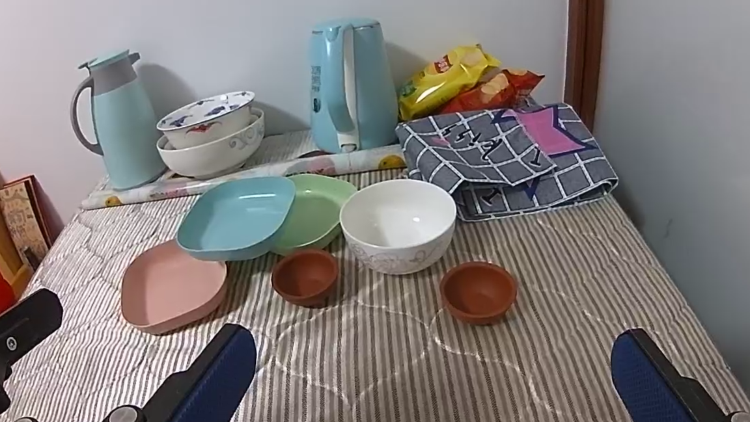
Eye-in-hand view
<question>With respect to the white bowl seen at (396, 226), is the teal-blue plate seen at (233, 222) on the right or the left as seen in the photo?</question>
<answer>left</answer>
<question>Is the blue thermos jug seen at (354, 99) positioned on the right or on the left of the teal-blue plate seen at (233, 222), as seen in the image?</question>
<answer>right</answer>
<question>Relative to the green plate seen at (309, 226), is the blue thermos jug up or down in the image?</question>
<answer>up</answer>
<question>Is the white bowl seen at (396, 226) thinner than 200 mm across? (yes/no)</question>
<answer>yes</answer>
